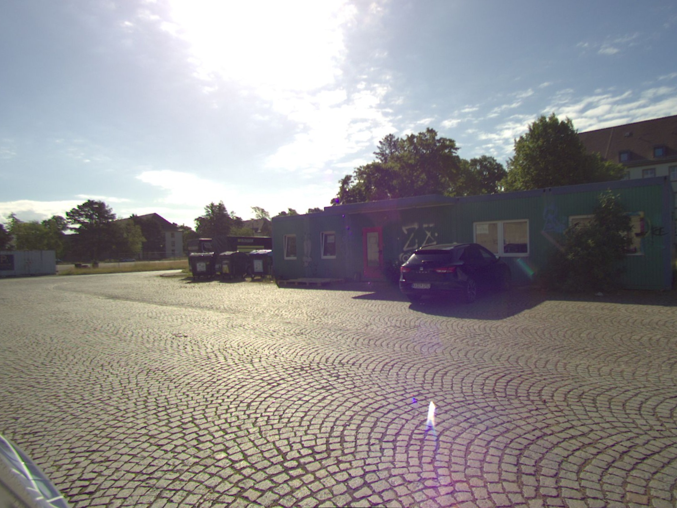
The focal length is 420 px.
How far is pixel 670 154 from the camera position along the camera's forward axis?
5523 centimetres

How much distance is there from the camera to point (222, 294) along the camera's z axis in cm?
1563

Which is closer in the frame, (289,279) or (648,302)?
(648,302)

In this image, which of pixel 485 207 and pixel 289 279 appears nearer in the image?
pixel 485 207

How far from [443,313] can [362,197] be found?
33.0 metres

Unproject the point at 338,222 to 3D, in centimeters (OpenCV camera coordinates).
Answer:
(0, -133, 1811)

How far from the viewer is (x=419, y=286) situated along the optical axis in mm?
9955

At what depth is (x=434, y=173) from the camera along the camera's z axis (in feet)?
134

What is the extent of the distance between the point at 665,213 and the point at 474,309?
6.12m

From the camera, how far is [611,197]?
440 inches

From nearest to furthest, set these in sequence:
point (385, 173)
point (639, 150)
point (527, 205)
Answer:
point (527, 205)
point (385, 173)
point (639, 150)

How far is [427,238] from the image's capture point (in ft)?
50.3

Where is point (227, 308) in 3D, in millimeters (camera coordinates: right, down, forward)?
(-3111, 1490, 11961)

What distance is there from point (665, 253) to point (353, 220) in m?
10.5

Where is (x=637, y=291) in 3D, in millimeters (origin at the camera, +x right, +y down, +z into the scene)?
(7928, 979, 10904)

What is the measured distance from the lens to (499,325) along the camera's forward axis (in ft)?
24.8

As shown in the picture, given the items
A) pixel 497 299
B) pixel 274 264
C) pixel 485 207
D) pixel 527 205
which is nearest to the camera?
pixel 497 299

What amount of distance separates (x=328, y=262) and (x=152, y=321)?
9.72 metres

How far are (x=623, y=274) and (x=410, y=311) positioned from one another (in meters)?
6.52

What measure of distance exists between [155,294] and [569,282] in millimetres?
14971

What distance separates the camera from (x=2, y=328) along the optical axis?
9354 millimetres

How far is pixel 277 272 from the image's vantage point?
2075 cm
